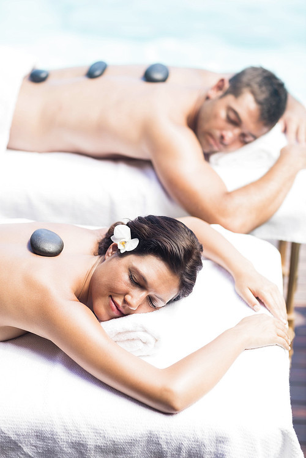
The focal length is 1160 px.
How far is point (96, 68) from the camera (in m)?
2.829
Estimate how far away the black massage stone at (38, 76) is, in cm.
283.0
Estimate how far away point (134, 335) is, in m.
2.097
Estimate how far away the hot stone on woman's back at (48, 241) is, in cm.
217.8
